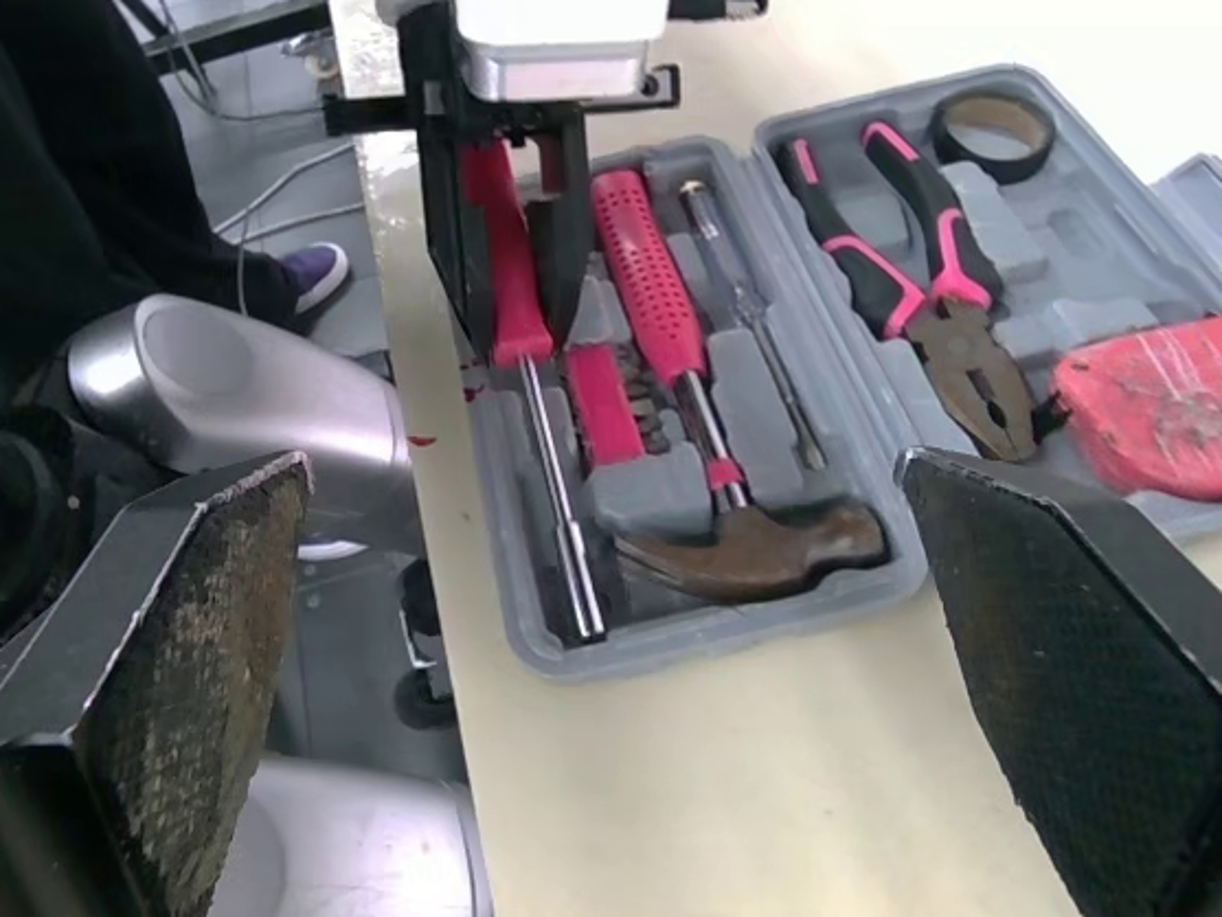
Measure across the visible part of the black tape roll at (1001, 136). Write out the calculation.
Actual span ≈ 4.3 cm
Edge pixels: (935, 110), (1047, 154)
Span in pixels = sqrt((1047 - 935)^2 + (154 - 110)^2) = 120 px
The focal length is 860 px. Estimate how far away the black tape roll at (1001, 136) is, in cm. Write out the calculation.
Distance = focal length * actual span / span in pixels = 860 * 4.3 / 120 = 30.8 cm
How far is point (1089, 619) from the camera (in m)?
0.067
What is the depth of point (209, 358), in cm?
42.1
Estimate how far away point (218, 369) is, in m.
0.423
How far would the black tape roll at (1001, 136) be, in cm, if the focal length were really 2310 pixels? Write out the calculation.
Distance = focal length * actual span / span in pixels = 2310 * 4.3 / 120 = 82.8 cm
